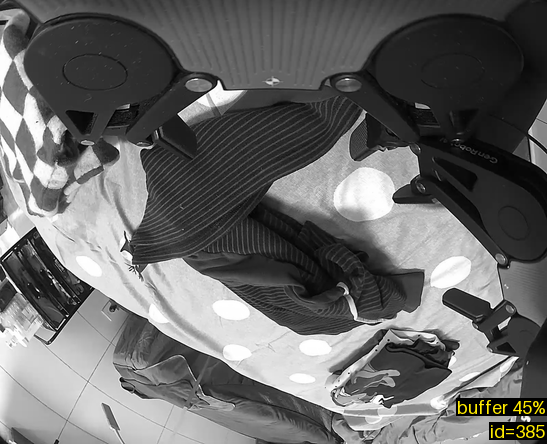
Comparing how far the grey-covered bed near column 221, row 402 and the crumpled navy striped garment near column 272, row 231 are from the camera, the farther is the grey-covered bed.
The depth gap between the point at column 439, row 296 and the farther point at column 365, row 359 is 87 millimetres.
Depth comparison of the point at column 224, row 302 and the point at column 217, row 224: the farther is the point at column 224, row 302.
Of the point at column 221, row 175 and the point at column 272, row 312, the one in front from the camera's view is the point at column 221, row 175.
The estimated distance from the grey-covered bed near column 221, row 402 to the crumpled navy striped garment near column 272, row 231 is 935 millimetres.
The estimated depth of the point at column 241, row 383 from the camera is 951 millimetres.
